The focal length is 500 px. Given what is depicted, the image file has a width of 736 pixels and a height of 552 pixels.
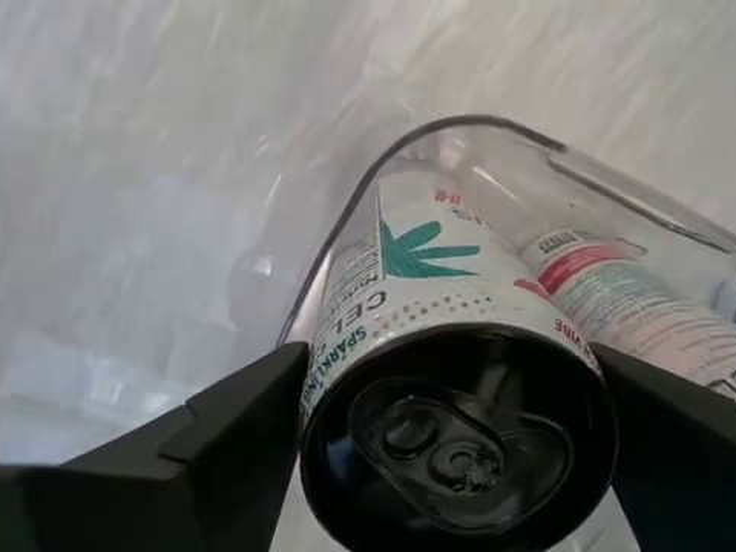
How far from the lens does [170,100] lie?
0.693ft

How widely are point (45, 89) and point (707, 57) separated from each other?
28.7cm

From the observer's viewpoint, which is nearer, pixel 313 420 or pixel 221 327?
pixel 313 420

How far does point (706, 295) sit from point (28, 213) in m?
0.338

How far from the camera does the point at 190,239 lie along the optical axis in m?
0.236

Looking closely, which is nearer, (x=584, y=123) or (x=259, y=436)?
(x=259, y=436)

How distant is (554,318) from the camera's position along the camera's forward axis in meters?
0.083

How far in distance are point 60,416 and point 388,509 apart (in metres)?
0.245

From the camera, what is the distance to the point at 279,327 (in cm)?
25.8

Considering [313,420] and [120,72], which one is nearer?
[313,420]

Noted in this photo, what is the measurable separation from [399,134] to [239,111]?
69 mm

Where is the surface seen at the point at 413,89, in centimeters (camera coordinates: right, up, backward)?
(2.0, 8.1, -21.6)

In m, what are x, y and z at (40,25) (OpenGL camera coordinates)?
(-0.123, 0.095, -0.198)

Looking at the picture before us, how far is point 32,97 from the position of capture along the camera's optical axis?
20.8 centimetres

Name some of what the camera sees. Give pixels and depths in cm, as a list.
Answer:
- white soda can (459,390): 8.1 cm

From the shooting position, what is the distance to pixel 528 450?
0.085 meters

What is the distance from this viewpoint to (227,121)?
0.709 ft

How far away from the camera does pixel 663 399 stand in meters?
0.074
